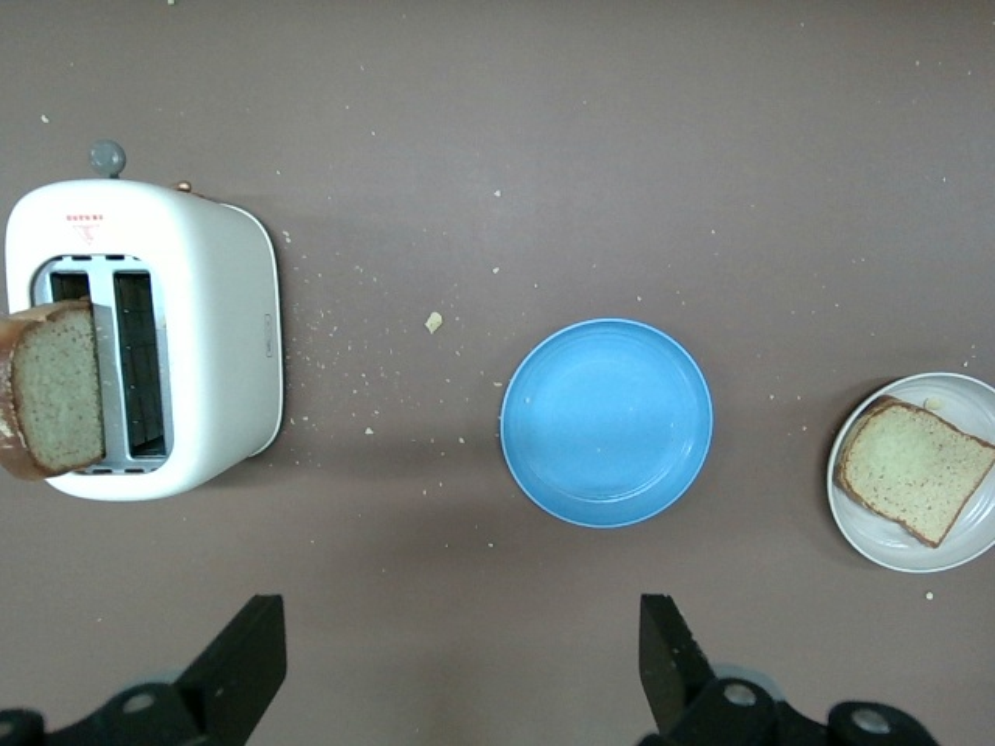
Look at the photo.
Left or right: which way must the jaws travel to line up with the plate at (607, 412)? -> right
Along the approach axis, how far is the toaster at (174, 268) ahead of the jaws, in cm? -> 24.7
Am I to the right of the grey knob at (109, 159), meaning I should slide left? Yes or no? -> yes
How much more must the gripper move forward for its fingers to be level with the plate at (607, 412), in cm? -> 41.5
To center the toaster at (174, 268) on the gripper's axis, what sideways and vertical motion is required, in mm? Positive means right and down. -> [-209, -116]
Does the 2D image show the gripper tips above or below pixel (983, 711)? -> above
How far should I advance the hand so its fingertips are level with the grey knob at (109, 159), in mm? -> 260
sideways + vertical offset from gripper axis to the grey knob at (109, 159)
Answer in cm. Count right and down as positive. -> [-25.8, -19.1]
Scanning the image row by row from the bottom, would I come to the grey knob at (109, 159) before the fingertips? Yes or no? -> no
